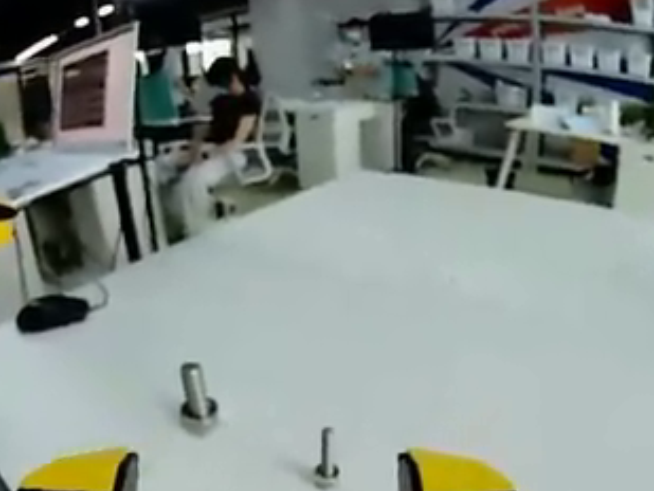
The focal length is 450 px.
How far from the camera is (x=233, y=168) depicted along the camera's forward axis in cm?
258.4

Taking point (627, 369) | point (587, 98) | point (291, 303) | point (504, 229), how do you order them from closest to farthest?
point (627, 369) → point (291, 303) → point (504, 229) → point (587, 98)

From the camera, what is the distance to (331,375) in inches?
17.96

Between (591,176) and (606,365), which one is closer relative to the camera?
(606,365)

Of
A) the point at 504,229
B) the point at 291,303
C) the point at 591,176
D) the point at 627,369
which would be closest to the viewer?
the point at 627,369

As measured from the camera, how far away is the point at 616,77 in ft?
14.06

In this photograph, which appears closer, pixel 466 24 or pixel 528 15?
pixel 528 15

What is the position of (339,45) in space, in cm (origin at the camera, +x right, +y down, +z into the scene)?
(26.1, -284.4, 595.9)

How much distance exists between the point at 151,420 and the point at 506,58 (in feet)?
19.10

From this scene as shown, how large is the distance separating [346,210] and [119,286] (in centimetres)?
52.2

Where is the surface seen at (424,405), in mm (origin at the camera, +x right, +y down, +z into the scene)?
(98, 153, 409)

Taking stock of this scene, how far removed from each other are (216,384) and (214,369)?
0.03 meters

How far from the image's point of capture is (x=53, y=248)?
7.647 ft

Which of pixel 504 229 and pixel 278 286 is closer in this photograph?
pixel 278 286

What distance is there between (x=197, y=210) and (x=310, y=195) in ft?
4.91

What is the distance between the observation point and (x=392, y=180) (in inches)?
49.01

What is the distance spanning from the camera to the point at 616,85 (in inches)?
171.63

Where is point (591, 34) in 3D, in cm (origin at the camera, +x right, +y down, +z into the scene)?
(337.1, -254.5, 437.3)

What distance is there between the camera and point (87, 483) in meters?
0.08

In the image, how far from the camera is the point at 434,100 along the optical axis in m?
4.81

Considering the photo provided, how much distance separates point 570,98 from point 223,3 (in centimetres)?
512.3

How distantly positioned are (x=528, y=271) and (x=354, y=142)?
3456 mm

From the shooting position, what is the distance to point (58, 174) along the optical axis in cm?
67.6
